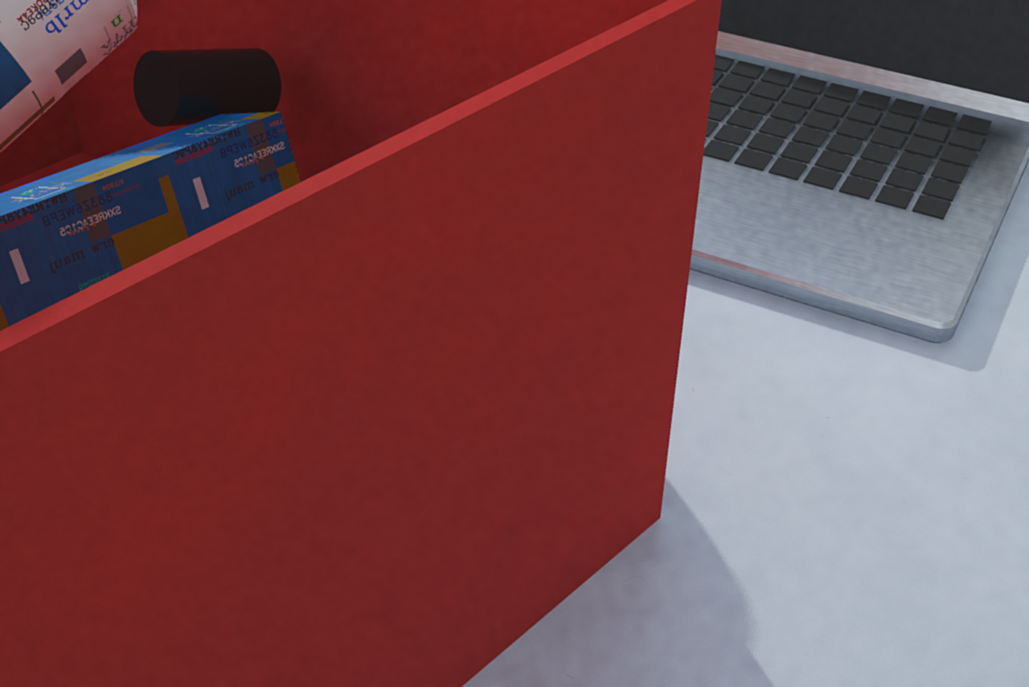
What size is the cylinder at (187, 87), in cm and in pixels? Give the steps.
True span: about 5.5 cm
Edges: (133, 89), (280, 85)
Apparent span = sqrt((280 - 133)^2 + (89 - 85)^2) = 147 px
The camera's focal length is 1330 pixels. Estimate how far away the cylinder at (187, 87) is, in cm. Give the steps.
Distance = focal length * true span / apparent span = 1330 * 5.5 / 147 = 49.8 cm
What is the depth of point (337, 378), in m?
0.331
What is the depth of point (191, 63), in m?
0.488
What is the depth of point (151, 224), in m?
0.444
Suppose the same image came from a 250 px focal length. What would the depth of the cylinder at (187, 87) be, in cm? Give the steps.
Distance = focal length * true span / apparent span = 250 * 5.5 / 147 = 9.4 cm
